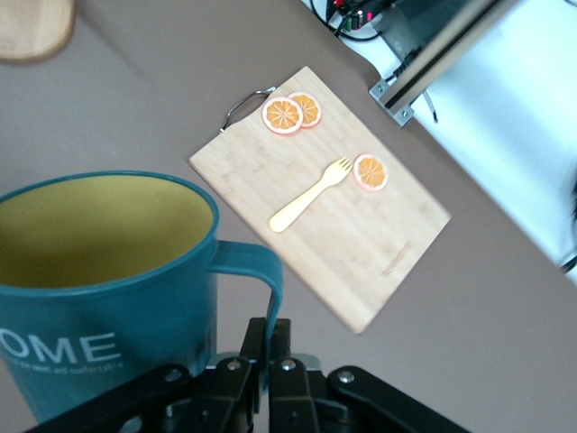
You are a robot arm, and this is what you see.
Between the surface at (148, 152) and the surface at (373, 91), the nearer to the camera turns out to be the surface at (148, 152).
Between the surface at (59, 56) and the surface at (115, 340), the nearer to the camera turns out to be the surface at (115, 340).
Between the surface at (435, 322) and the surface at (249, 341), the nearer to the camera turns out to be the surface at (249, 341).
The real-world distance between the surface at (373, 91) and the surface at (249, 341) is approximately 52 centimetres.
